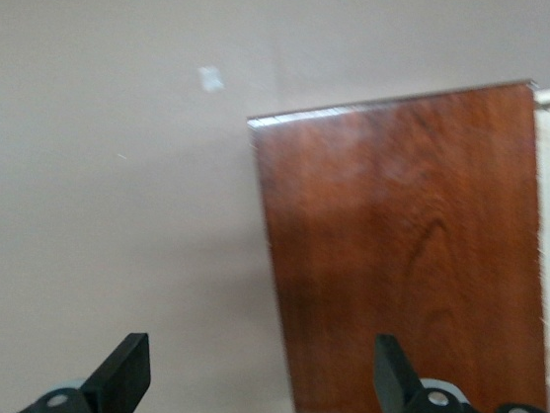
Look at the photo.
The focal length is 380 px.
depth reading for the spot at pixel (509,362)	37.1 cm
camera-to-spot at pixel (103,46) distance	52.0 cm
d(the spot at pixel (509,362), the spot at pixel (400,90))	35.8 cm
which nearer the spot at pixel (536,14) or the spot at pixel (290,376)	the spot at pixel (290,376)
depth reading for the spot at pixel (64,190)	55.2 cm
